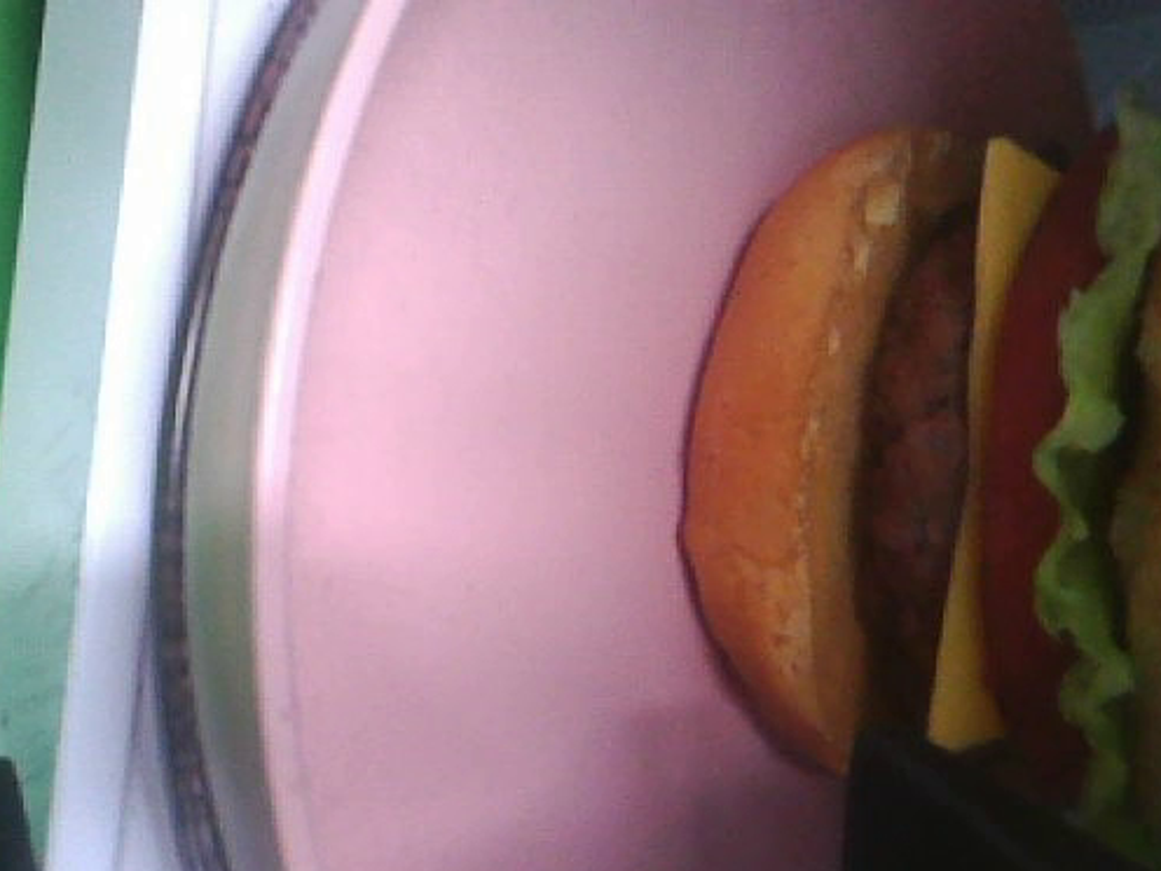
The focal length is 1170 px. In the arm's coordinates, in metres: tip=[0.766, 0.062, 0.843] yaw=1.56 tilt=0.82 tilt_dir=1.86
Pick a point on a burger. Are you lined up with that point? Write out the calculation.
Burger: pixel (916, 469)
Where the gripper would land if it went straight down: (258, 760)
Gap right in the image ≈ 0.080 m
Gap up in the image ≈ 0.033 m
Image right, in the arm's axes = (cos(yaw), sin(yaw)) = (cos(1.56), sin(1.56)) = (0.011, 1.000)
Image up, in the arm's axes = (-sin(yaw), cos(yaw)) = (-1.000, 0.011)
Move = gap right · image right + gap up · image up = 0.080 · (0.011, 1.000) + 0.033 · (-1.000, 0.011) = (-0.032, 0.080) m
Target = tip + move = (0.766, 0.062) + (-0.032, 0.080) = (0.734, 0.142) m
Length of the move = √((-0.032)² + 0.080²) = 0.086 m
Lined up (within 0.02 m)? 0.086 ≥ 0.02, so no
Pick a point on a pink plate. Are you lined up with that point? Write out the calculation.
Pink plate: pixel (495, 586)
Where the gripper would land if it went straight down: (258, 760)
Gap right in the image ≈ 0.039 m
Gap up in the image ≈ 0.016 m
Image right, in the arm's axes = (cos(yaw), sin(yaw)) = (cos(1.56), sin(1.56)) = (0.011, 1.000)
Image up, in the arm's axes = (-sin(yaw), cos(yaw)) = (-1.000, 0.011)
Move = gap right · image right + gap up · image up = 0.039 · (0.011, 1.000) + 0.016 · (-1.000, 0.011) = (-0.016, 0.039) m
Target = tip + move = (0.766, 0.062) + (-0.016, 0.039) = (0.750, 0.101) m
Length of the move = √((-0.016)² + 0.039²) = 0.042 m
Lined up (within 0.02 m)? 0.042 ≥ 0.02, so no
